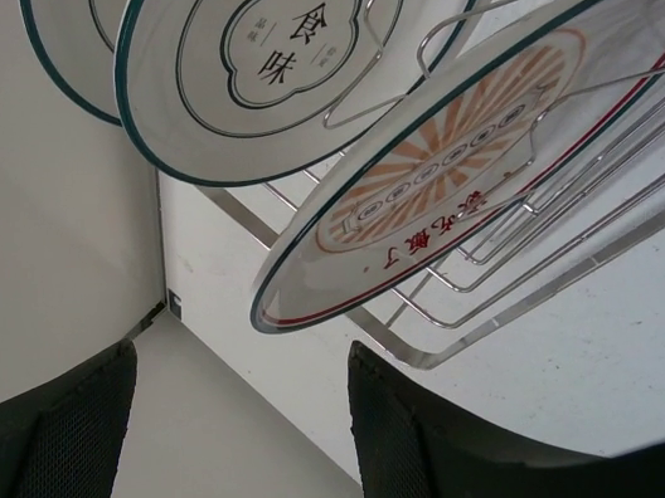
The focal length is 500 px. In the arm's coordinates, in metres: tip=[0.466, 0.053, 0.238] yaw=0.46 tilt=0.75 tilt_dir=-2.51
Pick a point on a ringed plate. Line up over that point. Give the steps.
Ringed plate: at (262, 74)
Where the gripper would land: (554, 52)
Gap right in the image ≈ -0.089 m
Gap up in the image ≈ 0.001 m
Image right, in the arm's axes = (cos(yaw), sin(yaw)) = (cos(0.46), sin(0.46)) = (0.896, 0.444)
Image up, in the arm's axes = (-sin(yaw), cos(yaw)) = (-0.444, 0.896)
Move = gap right × image right + gap up × image up = -0.089 × (0.896, 0.444) + 0.001 × (-0.444, 0.896) = (-0.080, -0.039) m
New position = tip + move = (0.466, 0.053) + (-0.080, -0.039) = (0.386, 0.014) m
Distance to move = √((-0.080)² + (-0.039)²) = 0.089 m
Already lined up (within 0.02 m)? 0.089 ≥ 0.02, so no
